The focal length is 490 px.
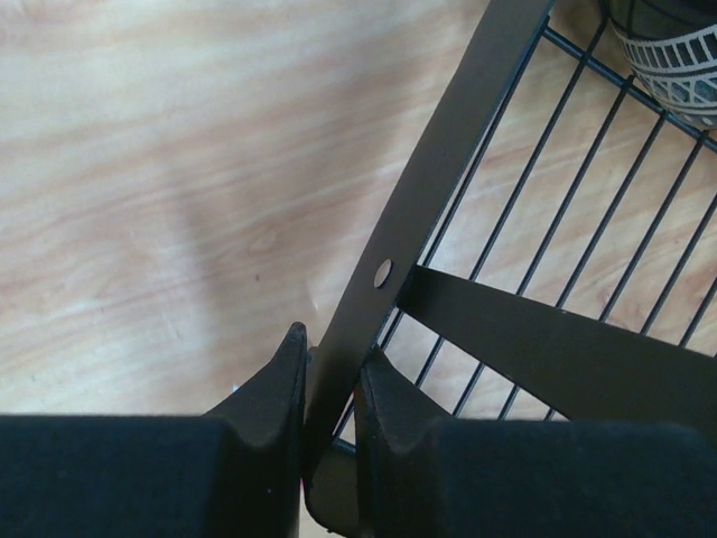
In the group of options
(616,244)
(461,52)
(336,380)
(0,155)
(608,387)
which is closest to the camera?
(608,387)

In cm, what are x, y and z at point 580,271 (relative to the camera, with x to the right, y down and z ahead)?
(8.9, 0.1, 19.7)

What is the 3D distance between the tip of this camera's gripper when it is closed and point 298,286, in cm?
3.3

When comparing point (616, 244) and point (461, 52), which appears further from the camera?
point (616, 244)

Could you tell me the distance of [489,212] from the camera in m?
0.19

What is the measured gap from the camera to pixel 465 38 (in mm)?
175

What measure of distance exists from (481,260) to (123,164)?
5.20 inches

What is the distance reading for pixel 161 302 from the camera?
0.17m

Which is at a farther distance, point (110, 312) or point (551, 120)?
point (551, 120)

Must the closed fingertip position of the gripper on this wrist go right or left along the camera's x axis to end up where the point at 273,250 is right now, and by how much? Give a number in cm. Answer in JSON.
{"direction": "left", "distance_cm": 2.2}

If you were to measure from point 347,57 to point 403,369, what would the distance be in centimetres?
11.6

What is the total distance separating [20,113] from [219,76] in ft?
0.21

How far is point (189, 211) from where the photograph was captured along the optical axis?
16.3 centimetres

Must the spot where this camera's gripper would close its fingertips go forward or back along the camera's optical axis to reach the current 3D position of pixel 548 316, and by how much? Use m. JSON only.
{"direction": "back", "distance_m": 0.062}

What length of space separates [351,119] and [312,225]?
4.0 cm

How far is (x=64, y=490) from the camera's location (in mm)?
30

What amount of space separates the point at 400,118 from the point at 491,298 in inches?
3.80

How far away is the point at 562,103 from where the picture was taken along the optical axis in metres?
0.18

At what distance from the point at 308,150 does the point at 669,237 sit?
0.503 feet

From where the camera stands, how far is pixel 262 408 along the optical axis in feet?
0.27

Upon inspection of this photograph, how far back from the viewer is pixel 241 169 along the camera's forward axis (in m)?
0.17

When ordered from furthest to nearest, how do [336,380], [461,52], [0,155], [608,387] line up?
[461,52] → [0,155] → [336,380] → [608,387]

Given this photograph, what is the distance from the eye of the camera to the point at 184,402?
0.17 m

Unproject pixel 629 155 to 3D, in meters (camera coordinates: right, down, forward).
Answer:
(0.107, -0.045, 0.196)

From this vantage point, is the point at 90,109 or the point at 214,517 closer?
the point at 214,517

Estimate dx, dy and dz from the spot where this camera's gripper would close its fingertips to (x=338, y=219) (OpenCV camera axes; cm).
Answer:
(0.1, -3.8, 2.6)

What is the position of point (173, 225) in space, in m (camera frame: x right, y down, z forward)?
(-0.064, -0.015, 0.163)
